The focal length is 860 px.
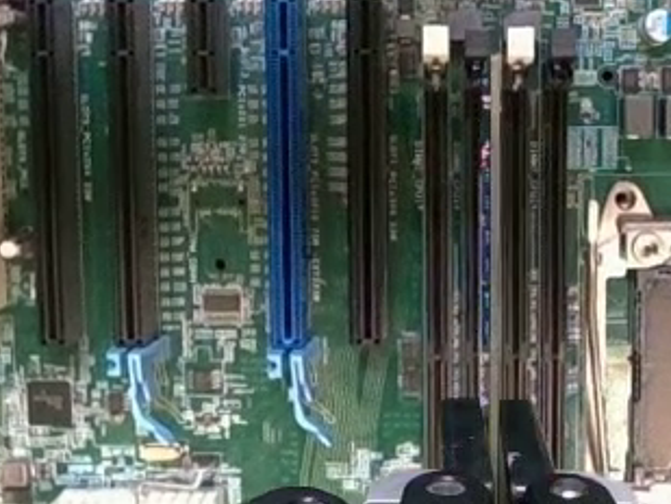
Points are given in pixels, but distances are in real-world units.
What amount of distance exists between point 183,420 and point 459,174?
100 mm

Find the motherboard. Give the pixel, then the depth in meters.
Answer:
(231, 372), 0.237 meters

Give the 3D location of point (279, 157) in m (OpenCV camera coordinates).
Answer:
(-0.014, -0.024, 0.219)

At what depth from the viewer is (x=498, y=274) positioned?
0.727 feet

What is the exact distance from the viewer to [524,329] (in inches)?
8.81

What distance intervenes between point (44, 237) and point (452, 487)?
14.8 centimetres

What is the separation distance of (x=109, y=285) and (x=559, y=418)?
0.124m

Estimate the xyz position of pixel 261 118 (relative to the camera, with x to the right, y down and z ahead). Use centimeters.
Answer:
(-1.9, -3.5, 22.7)

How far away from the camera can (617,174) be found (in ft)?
0.714

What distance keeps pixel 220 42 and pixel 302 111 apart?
0.028 m

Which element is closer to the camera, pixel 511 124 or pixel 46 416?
pixel 511 124

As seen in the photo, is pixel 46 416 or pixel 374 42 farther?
pixel 46 416

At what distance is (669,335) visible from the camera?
0.221 m

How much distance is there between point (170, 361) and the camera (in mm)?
238

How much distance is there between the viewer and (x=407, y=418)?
23.3 centimetres

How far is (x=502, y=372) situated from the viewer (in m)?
0.226

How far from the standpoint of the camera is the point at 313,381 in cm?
23.4
